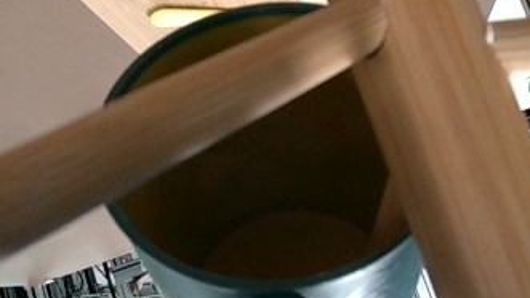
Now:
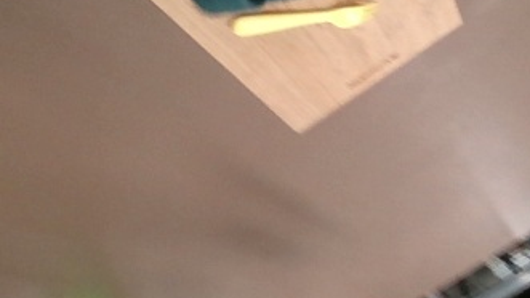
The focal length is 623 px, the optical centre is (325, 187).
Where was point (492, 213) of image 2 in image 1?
hidden
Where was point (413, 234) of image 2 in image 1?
hidden
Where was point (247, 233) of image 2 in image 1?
hidden
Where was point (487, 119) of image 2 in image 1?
hidden
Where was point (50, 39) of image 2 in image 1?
out of view
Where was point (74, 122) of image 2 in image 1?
out of view
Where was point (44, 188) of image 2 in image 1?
out of view
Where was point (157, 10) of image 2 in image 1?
out of view
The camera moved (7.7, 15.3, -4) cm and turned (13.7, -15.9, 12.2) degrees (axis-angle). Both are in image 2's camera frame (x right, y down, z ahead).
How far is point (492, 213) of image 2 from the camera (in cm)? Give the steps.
In image 1: hidden, so can't triangulate
Depth ≈ 138.9 cm
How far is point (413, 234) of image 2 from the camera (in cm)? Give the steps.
In image 1: hidden, so can't triangulate
Depth ≈ 128.6 cm
